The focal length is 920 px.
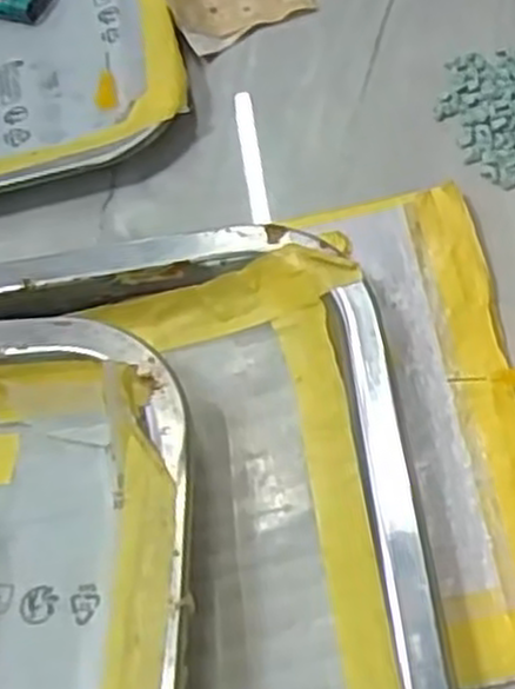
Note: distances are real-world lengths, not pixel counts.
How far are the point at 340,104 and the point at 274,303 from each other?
0.325 feet

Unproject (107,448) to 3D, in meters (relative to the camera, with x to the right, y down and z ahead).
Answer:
(-0.042, 0.028, 0.273)

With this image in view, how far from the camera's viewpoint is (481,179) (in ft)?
1.043

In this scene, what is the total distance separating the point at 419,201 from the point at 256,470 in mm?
106

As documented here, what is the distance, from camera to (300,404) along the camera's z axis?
0.288m

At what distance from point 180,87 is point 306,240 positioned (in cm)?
9.0

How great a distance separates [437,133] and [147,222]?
0.112m

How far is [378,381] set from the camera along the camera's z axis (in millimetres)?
267

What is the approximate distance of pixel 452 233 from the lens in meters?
0.303

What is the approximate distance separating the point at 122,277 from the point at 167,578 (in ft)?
0.338

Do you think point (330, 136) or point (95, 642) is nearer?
point (95, 642)

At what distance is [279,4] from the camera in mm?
376

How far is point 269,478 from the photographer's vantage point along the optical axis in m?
0.279

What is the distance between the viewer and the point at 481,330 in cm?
28.9

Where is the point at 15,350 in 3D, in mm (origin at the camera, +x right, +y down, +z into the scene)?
(-70, 1, 281)

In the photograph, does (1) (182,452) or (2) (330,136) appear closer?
(1) (182,452)

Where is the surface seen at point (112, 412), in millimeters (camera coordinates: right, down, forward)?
(-41, 18, 272)

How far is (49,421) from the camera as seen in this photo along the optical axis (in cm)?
28.1

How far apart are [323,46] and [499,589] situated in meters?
0.221

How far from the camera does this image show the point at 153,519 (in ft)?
0.810
